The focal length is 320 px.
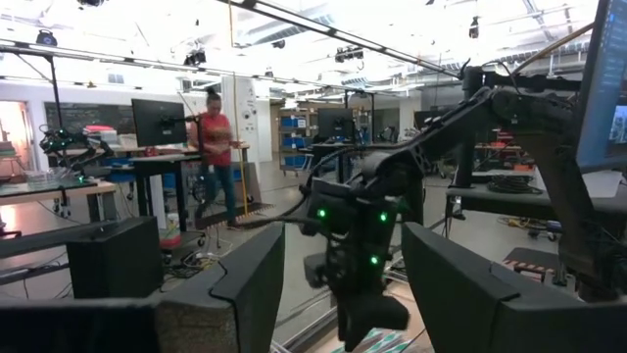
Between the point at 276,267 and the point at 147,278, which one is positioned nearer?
the point at 276,267

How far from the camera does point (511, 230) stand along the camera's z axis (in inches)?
133.50

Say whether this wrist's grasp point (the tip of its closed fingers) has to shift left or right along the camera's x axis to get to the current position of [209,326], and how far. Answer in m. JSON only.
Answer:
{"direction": "left", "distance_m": 0.026}

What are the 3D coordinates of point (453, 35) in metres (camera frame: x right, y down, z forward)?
(2.228, -2.338, 5.133)

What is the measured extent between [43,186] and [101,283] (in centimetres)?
89.1

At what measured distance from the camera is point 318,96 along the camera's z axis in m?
5.695

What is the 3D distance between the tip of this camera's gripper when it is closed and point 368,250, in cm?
31.5

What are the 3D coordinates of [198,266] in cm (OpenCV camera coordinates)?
(-107.2, 78.9, 287.5)

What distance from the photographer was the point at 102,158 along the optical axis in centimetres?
286.1

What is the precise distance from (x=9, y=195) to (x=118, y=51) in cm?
336.6

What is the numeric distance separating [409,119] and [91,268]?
4.879m

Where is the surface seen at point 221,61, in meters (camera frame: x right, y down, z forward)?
(-1.606, -2.006, 5.374)

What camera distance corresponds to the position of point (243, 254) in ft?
0.259

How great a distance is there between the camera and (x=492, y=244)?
120.61 inches

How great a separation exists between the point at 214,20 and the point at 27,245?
3783 millimetres

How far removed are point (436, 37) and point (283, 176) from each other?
11.425 feet

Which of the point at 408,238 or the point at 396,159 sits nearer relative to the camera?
the point at 408,238

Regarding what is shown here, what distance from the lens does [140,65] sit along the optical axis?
4.778 m

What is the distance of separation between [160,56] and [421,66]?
424.0cm

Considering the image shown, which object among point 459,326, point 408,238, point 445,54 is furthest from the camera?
point 445,54

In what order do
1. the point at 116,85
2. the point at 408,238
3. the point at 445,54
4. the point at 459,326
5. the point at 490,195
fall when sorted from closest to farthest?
the point at 459,326 → the point at 408,238 → the point at 490,195 → the point at 116,85 → the point at 445,54

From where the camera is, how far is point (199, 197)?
3797mm

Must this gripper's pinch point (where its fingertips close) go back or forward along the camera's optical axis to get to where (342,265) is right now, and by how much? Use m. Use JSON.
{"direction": "forward", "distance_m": 0.295}

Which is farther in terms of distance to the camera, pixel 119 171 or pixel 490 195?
pixel 119 171

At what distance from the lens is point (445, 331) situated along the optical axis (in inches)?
3.07

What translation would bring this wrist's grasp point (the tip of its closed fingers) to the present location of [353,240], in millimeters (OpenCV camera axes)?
(38, 61, 304)

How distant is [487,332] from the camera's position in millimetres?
62
